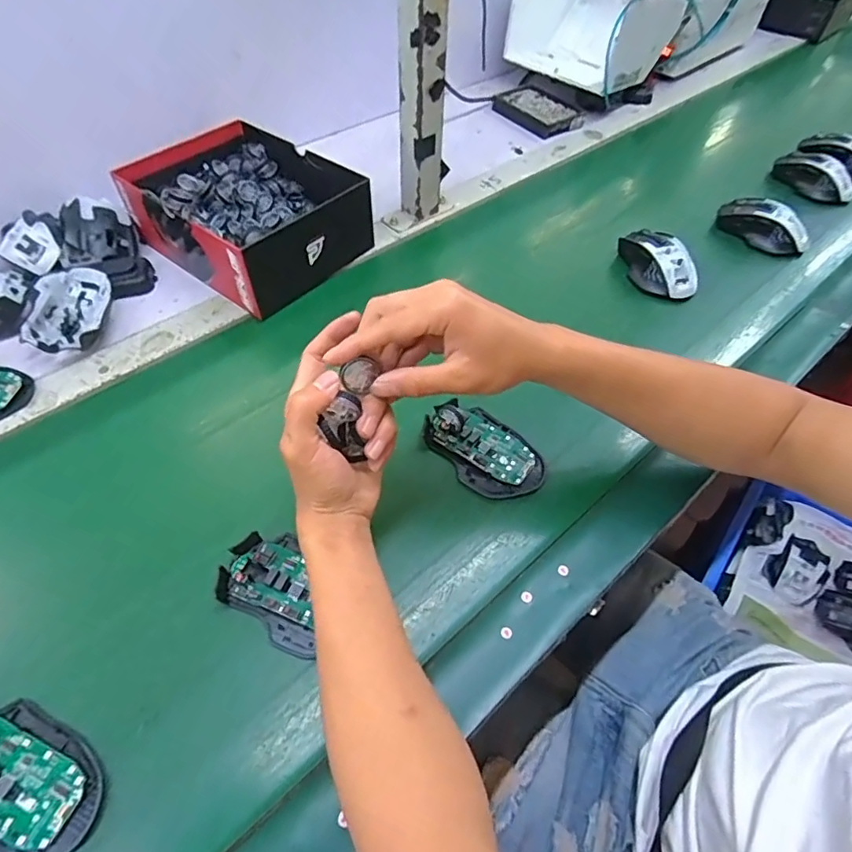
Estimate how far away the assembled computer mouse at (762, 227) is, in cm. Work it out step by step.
Endpoints: (718, 210), (808, 246)
Real size ≈ 12.7 cm
Size in the image = √((808 - 718)² + (246 - 210)²) = 97 px
Focal length ≈ 530 px
Distance from the camera = focal length · real size / size in the image = 530 · 12.7 / 97 = 69.4 cm
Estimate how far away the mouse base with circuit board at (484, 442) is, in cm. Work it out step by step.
Endpoints: (426, 414), (537, 490)
Real size ≈ 12.1 cm
Size in the image = √((537 - 426)² + (490 - 414)²) = 135 px
Distance from the camera = focal length · real size / size in the image = 530 · 12.1 / 135 = 47.5 cm
